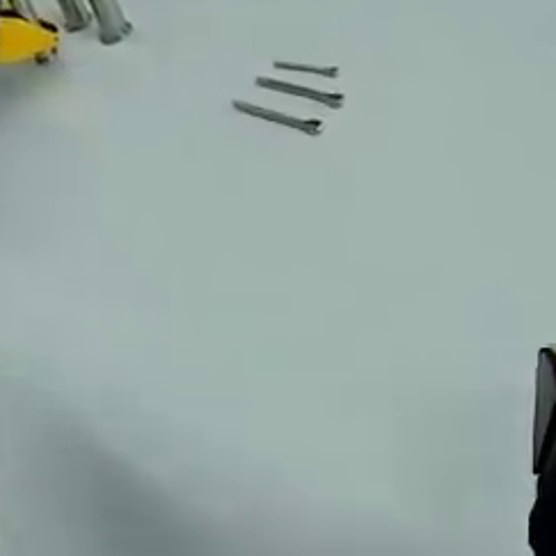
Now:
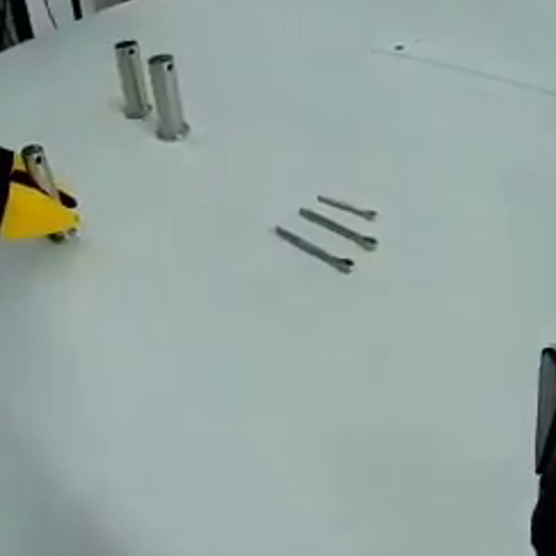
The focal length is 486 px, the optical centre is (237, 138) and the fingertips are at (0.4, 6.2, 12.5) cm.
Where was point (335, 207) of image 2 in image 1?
[294, 70]
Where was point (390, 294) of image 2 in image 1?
[359, 150]
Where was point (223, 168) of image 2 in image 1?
[171, 55]
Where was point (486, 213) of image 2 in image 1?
[454, 53]
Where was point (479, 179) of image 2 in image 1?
[442, 20]
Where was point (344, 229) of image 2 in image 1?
[306, 91]
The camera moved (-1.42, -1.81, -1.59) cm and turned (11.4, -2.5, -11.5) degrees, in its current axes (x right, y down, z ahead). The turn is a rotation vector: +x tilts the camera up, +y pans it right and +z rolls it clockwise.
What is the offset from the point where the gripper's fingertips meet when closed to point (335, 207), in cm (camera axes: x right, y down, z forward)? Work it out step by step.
In image 1: (294, 70)
Lens distortion: too large to triangulate
Estimated depth ≈ 28.6 cm
Right of the camera ≈ 5.9 cm
Down from the camera ≈ 4.2 cm
From the fingertips = (right, down, depth) − fingertips = (5.9, 4.2, 28.6) − (0.4, 6.2, 12.5) = (5.5, -2.0, 16.1) cm
Is that point where the fingertips would close? no
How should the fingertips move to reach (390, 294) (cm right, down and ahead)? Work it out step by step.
In image 1: (359, 150)
Lens distortion: too large to triangulate
Estimated depth ≈ 22.4 cm
Right of the camera ≈ 7.6 cm
Down from the camera ≈ 7.7 cm
From the fingertips = (right, down, depth) − fingertips = (7.6, 7.7, 22.4) − (0.4, 6.2, 12.5) = (7.2, 1.5, 9.9) cm
Is that point where the fingertips would close? no
